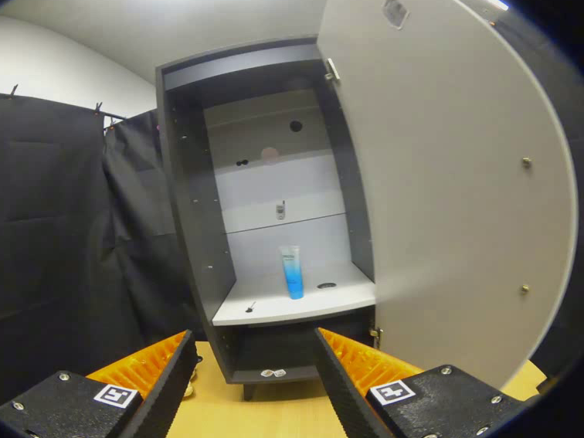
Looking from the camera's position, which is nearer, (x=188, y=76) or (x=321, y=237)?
(x=188, y=76)

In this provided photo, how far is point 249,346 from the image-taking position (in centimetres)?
60.1

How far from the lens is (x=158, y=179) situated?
102.8 cm

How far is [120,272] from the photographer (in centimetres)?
91.3

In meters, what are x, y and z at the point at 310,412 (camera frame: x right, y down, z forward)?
(0.066, 0.523, 0.432)

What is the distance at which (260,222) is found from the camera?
0.712m

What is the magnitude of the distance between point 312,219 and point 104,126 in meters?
1.255

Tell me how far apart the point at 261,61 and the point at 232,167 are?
368 millimetres

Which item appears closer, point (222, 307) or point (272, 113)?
point (222, 307)

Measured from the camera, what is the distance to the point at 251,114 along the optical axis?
2.326 feet

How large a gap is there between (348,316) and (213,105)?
0.834m

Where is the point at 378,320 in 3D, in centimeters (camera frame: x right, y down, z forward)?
(17.9, 22.8, 44.6)

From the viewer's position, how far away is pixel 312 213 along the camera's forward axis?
714 millimetres

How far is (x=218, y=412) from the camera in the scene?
44.1 cm

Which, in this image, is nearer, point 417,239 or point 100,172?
point 417,239

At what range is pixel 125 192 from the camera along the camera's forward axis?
96.3cm

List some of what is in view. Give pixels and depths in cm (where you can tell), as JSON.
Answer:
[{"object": "tube", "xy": [290, 273], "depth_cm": 53.8}, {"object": "cabinet door", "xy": [452, 187]}]

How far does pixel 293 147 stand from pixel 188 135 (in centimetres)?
30.7
